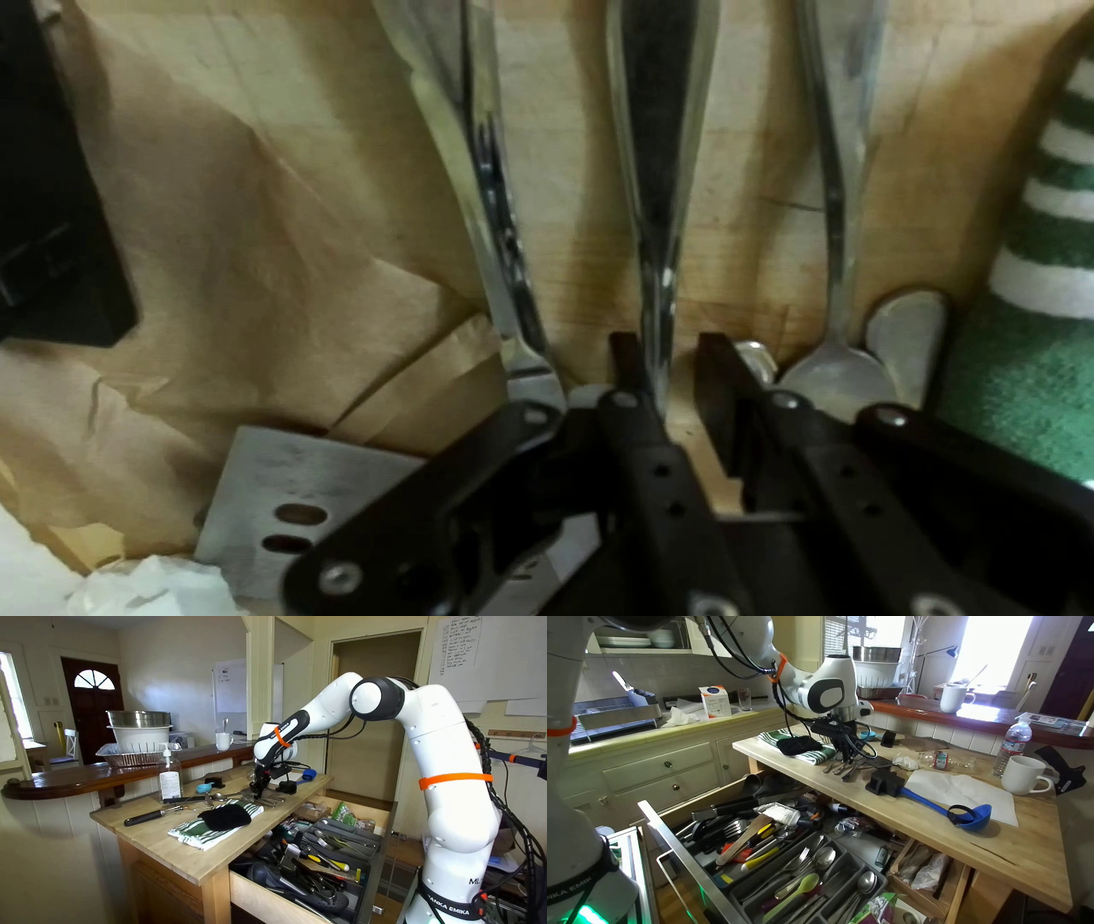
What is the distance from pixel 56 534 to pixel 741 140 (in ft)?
0.830

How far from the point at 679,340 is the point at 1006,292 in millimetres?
79

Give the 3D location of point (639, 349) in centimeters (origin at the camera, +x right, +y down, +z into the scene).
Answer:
(2.2, 0.9, 15.5)

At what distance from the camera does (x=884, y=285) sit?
6.50 inches

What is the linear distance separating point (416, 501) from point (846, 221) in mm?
115

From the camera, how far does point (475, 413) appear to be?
0.186m

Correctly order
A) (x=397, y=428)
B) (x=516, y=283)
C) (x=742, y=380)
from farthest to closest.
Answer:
1. (x=397, y=428)
2. (x=516, y=283)
3. (x=742, y=380)

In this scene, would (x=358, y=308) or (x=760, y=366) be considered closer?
(x=358, y=308)

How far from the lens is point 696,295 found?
6.58 inches

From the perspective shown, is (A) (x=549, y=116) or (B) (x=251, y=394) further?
(B) (x=251, y=394)

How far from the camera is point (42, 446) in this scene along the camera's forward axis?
18.3 centimetres

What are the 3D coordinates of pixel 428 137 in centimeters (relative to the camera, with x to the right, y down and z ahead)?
(-2.8, -4.0, 14.3)

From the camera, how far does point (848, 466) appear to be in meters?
0.098

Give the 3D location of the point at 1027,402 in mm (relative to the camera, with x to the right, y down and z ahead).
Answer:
(123, 24, 162)

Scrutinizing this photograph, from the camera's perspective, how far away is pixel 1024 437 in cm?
16.7

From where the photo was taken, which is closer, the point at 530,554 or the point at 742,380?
the point at 530,554

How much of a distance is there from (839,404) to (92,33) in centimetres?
20.2

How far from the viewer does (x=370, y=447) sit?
189 millimetres

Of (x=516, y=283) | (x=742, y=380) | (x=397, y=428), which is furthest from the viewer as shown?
(x=397, y=428)

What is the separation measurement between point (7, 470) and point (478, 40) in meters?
0.202

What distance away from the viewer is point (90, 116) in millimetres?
137

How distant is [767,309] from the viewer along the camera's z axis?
16.9 cm

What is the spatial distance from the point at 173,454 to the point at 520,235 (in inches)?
5.01
